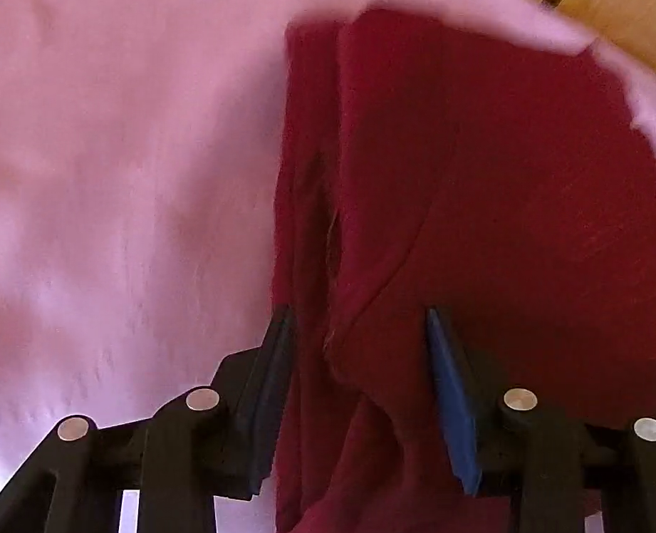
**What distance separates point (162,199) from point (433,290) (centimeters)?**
13 cm

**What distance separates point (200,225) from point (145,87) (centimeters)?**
9 cm

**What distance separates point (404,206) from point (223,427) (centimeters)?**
11 cm

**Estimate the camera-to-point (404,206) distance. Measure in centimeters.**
16 cm

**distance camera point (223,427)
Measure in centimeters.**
8 cm

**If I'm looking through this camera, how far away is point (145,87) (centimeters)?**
22 cm

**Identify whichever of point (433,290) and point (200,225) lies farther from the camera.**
point (200,225)

